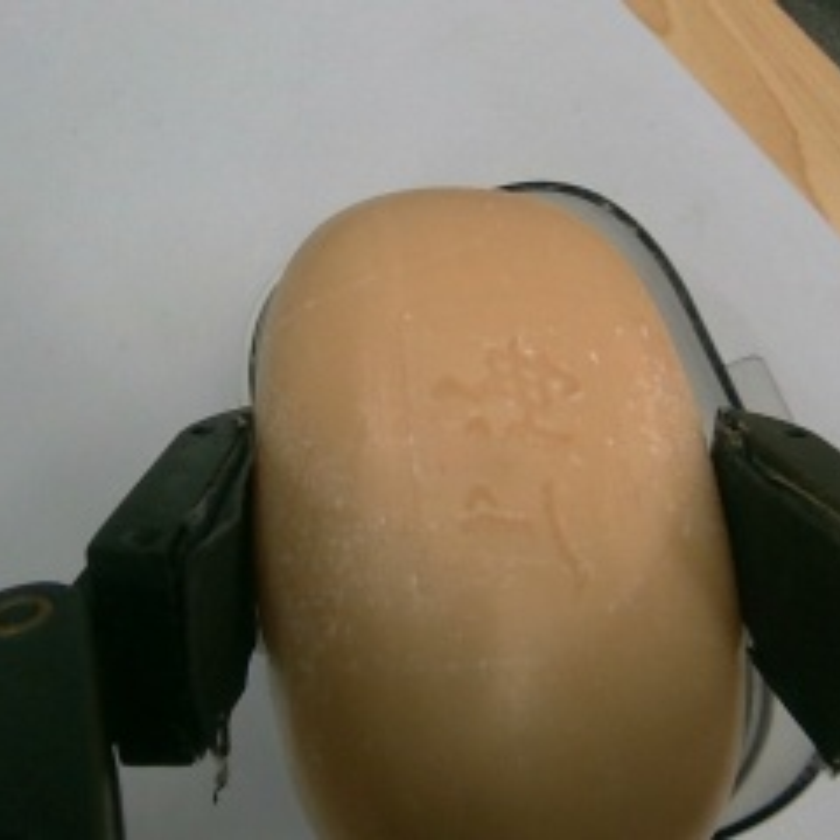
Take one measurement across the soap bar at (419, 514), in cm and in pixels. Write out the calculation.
True span: about 5.2 cm
Opposite edges: (257, 514), (719, 514)
Span in the image = 719 - 257 = 462 px
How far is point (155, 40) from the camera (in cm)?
21.3
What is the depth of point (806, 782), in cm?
10.4
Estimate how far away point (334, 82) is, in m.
0.213
